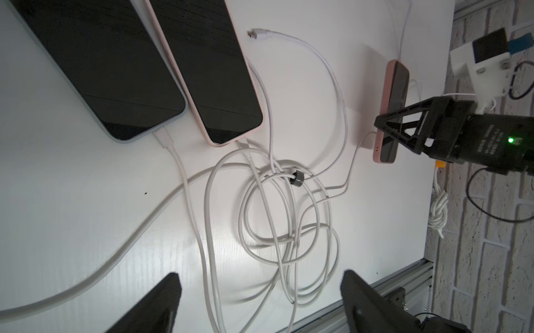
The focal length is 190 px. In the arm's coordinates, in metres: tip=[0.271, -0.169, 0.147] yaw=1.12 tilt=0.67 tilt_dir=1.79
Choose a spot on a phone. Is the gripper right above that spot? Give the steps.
Phone: pixel (95, 38)
Going straight down, the gripper lands at: (199, 212)
Error right in the image ≈ -0.078 m
Error up in the image ≈ 0.145 m
Image right, in the arm's axes = (cos(yaw), sin(yaw)) = (cos(1.12), sin(1.12)) = (0.436, 0.900)
Image up, in the arm's axes = (-sin(yaw), cos(yaw)) = (-0.900, 0.436)
Move = error right × image right + error up × image up = -0.078 × (0.436, 0.900) + 0.145 × (-0.900, 0.436) = (-0.165, -0.007) m
Goal = tip + move = (0.271, -0.169) + (-0.165, -0.007) = (0.106, -0.176) m
Length of the move = √((-0.165)² + (-0.007)²) = 0.165 m
Lined up (within 0.02 m)? 0.165 ≥ 0.02, so no
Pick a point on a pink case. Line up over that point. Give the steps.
Pink case: pixel (154, 20)
Going straight down, the gripper lands at: (199, 212)
Error right in the image ≈ -0.036 m
Error up in the image ≈ 0.171 m
Image right, in the arm's axes = (cos(yaw), sin(yaw)) = (cos(1.12), sin(1.12)) = (0.436, 0.900)
Image up, in the arm's axes = (-sin(yaw), cos(yaw)) = (-0.900, 0.436)
Move = error right × image right + error up × image up = -0.036 × (0.436, 0.900) + 0.171 × (-0.900, 0.436) = (-0.170, 0.042) m
Goal = tip + move = (0.271, -0.169) + (-0.170, 0.042) = (0.101, -0.127) m
Length of the move = √((-0.170)² + 0.042²) = 0.175 m
Already lined up (within 0.02 m)? 0.175 ≥ 0.02, so no
